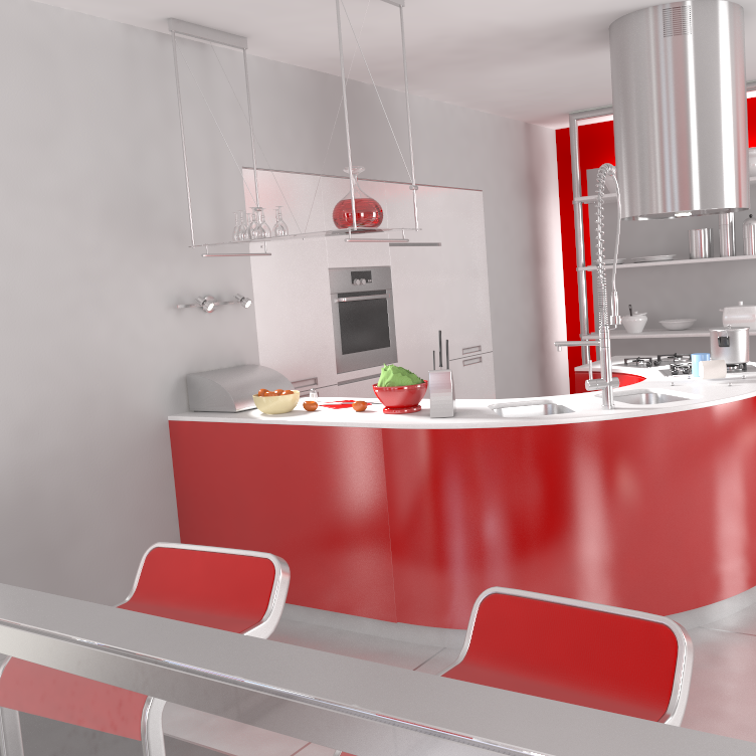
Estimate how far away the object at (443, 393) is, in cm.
347.6
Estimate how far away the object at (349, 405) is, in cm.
400.0
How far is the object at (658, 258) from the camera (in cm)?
639.9
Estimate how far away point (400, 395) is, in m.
3.603
